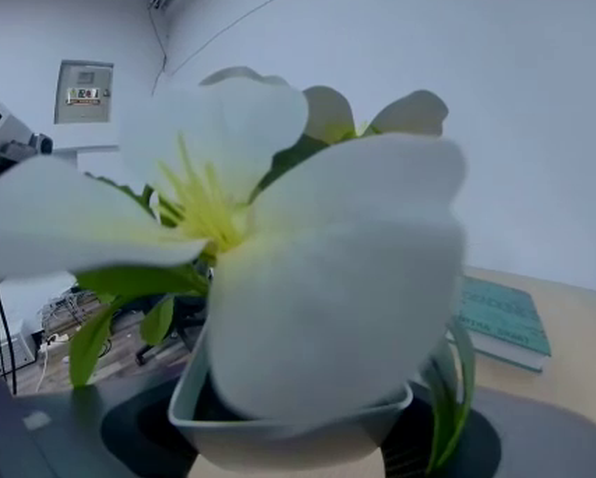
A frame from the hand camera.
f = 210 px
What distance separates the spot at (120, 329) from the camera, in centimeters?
126.1
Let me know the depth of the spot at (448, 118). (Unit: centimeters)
60.2
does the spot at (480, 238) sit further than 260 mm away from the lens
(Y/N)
Y
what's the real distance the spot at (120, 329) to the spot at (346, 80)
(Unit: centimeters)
213.9
